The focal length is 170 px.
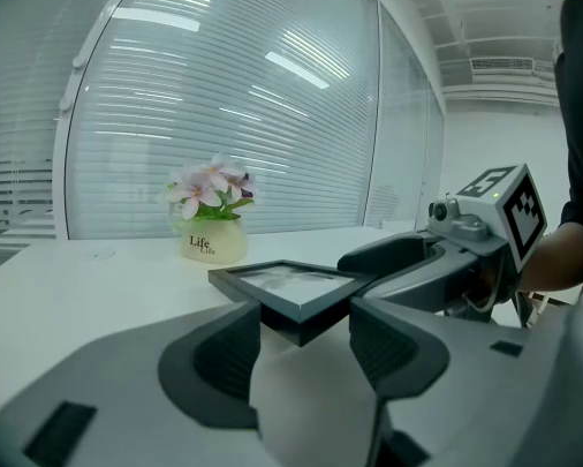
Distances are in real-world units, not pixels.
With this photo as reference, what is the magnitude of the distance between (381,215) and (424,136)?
0.95 metres

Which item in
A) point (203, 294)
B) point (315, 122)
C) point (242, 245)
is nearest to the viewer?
point (203, 294)

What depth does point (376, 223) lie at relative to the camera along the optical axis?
0.94 m

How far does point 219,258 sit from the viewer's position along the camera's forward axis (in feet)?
1.02

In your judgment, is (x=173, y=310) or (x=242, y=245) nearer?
(x=173, y=310)

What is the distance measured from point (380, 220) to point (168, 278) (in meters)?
1.04

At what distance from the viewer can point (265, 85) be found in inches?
15.16

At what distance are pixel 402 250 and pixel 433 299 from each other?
92 millimetres

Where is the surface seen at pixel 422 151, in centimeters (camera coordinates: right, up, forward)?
(111.1, 67.6, 114.3)

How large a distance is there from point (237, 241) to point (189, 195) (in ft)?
0.44

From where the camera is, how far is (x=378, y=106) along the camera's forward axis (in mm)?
668

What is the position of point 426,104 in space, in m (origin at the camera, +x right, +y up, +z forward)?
(1.217, 1.141, 1.042)

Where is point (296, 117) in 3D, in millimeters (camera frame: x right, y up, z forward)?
(12, 365, 473)

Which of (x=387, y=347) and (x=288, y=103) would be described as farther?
(x=288, y=103)

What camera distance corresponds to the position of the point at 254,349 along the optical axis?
10.4 cm

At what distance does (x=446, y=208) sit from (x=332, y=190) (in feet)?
1.77

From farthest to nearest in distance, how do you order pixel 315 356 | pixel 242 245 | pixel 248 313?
pixel 242 245
pixel 315 356
pixel 248 313

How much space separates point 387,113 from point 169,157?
3.321ft

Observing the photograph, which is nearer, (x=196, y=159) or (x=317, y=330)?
(x=317, y=330)

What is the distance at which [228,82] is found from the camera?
335 mm

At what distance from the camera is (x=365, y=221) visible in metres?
0.85

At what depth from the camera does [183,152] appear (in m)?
0.35

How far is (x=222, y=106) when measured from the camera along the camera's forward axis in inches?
14.00
